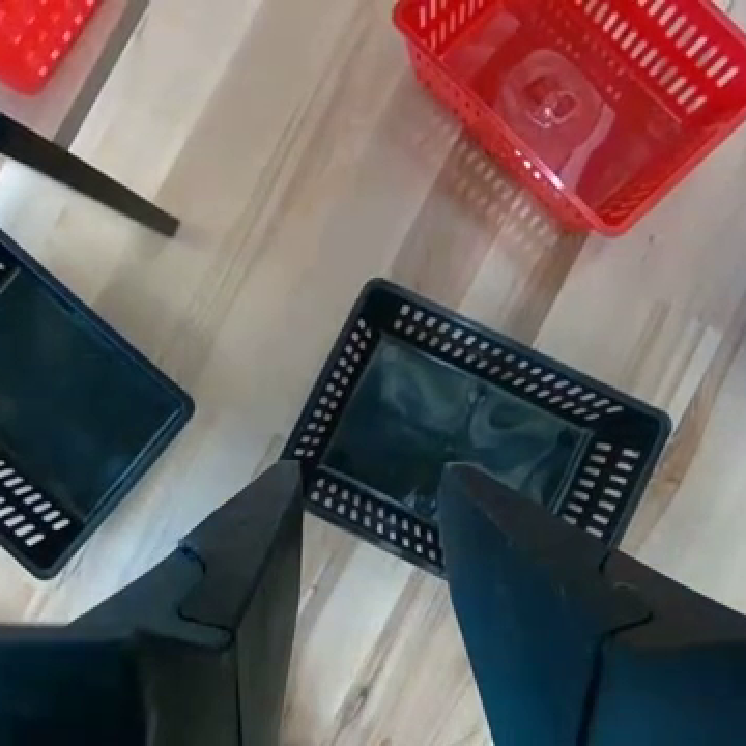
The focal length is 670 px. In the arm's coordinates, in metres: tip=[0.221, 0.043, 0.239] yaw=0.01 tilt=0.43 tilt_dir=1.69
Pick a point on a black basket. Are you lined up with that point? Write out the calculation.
Black basket: pixel (471, 448)
Where the gripper would land: (367, 452)
Error right in the image ≈ 0.057 m
Error up in the image ≈ 0.002 m
Image right, in the arm's axes = (cos(yaw), sin(yaw)) = (cos(0.01), sin(0.01)) = (1.000, 0.010)
Image up, in the arm's axes = (-sin(yaw), cos(yaw)) = (-0.010, 1.000)
Move = error right * image right + error up * image up = 0.057 * (1.000, 0.010) + 0.002 * (-0.010, 1.000) = (0.057, 0.003) m
New position = tip + move = (0.221, 0.043) + (0.057, 0.003) = (0.278, 0.046) m
Distance to move = sqrt(0.057^2 + 0.003^2) = 0.057 m
Lined up (within 0.02 m)? 0.057 >= 0.02, so no
